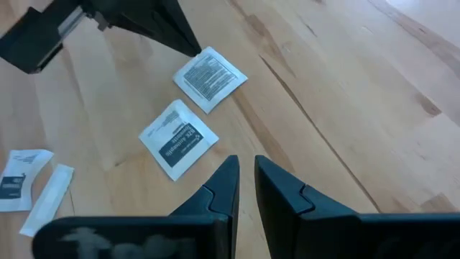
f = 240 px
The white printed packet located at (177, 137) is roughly 0.051 meters across.
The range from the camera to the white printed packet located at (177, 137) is 0.204 meters.
